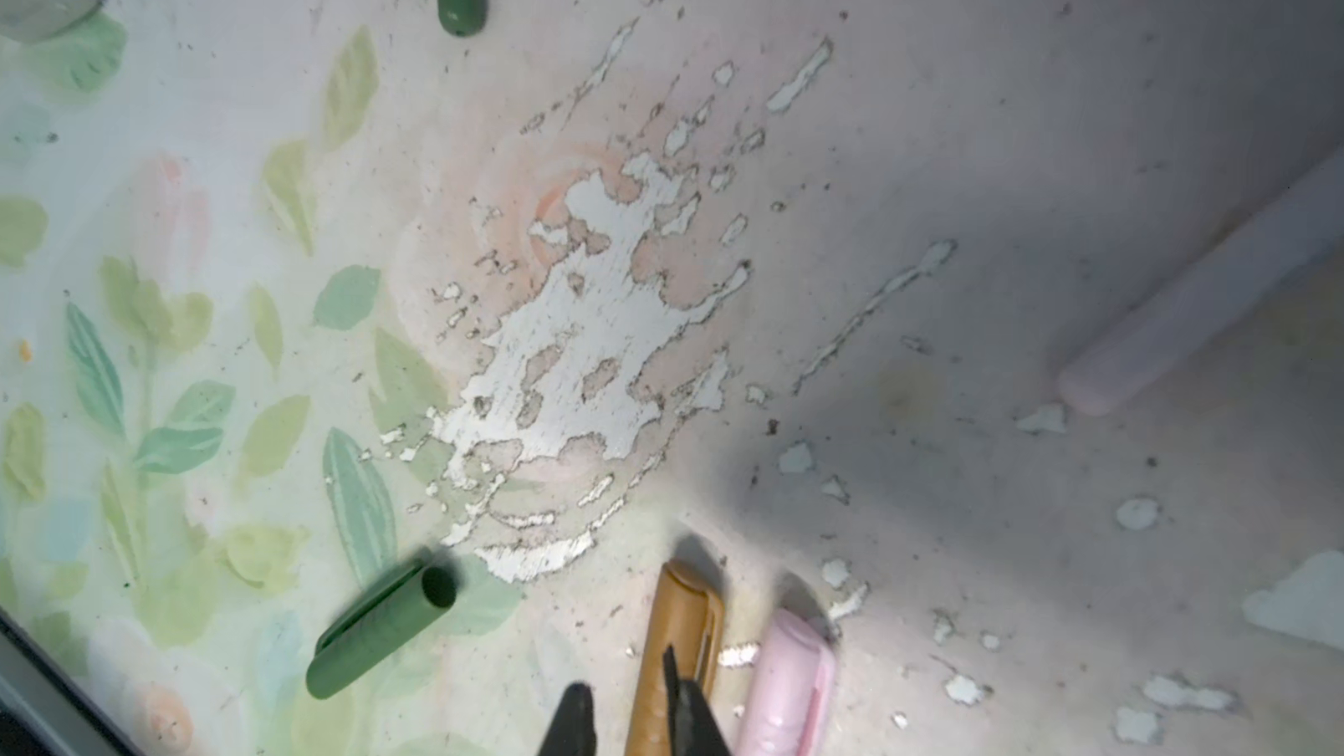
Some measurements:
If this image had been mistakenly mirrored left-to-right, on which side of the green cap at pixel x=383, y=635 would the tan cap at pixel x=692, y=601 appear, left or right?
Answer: left
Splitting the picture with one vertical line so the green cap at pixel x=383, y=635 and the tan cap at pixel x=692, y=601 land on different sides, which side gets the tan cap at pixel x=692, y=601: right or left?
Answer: right
